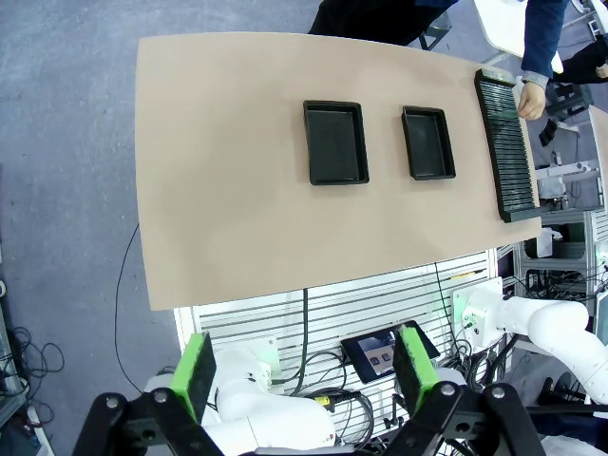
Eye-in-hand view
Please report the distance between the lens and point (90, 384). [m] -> About 1.316 metres
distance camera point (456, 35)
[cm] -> About 208.3 centimetres
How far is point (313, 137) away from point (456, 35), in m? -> About 2.150 metres
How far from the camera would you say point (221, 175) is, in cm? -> About 67.7 centimetres
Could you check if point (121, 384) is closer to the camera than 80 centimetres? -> No
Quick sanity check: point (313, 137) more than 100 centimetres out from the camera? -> No
